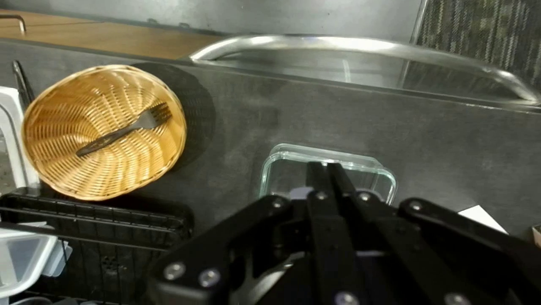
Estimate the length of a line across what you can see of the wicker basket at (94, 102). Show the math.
True size ≈ 16.3 cm
Opposite edges: (78, 72), (130, 191)
Size in the image = √((130 − 78)² + (191 − 72)²) = 130 px
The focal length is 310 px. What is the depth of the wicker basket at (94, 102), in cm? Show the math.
Distance = focal length × true size / size in the image = 310 × 16.3 / 130 = 38.9 cm
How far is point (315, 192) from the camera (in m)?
0.130
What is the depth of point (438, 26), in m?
1.212
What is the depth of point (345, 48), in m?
0.477
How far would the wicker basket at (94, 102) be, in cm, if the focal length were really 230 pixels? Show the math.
Distance = focal length × true size / size in the image = 230 × 16.3 / 130 = 28.8 cm
